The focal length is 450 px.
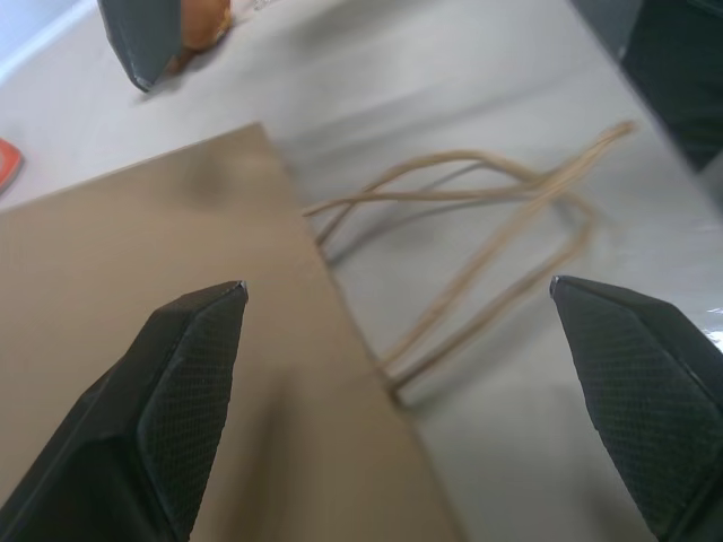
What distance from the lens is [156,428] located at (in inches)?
2.39

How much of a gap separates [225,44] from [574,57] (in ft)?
0.934

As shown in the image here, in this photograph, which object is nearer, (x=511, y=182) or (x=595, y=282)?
(x=595, y=282)

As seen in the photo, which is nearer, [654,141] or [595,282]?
[595,282]

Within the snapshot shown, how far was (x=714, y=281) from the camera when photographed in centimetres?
12.5

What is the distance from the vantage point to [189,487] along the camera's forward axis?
69 millimetres

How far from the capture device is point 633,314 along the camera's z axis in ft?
0.240

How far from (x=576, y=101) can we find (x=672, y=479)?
0.511ft

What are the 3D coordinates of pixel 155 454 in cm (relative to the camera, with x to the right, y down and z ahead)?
(-2.8, 2.5, 6.0)

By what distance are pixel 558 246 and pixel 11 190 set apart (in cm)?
50.8

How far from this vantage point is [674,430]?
64mm

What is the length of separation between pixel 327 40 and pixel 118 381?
0.929ft

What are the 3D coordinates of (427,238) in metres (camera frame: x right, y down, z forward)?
(0.025, -0.013, 0.173)

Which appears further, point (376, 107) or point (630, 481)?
point (376, 107)

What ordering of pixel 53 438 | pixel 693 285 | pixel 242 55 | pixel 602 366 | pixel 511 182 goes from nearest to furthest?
1. pixel 53 438
2. pixel 602 366
3. pixel 693 285
4. pixel 511 182
5. pixel 242 55

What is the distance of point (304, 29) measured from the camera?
0.312 metres

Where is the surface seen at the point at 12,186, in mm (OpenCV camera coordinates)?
(-348, -85, 439)

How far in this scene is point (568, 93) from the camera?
181 mm

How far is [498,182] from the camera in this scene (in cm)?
17.2

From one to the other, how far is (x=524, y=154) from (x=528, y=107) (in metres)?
0.027

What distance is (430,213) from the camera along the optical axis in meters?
0.179

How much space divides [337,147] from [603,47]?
5.01 inches

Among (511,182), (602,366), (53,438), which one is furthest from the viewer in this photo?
(511,182)
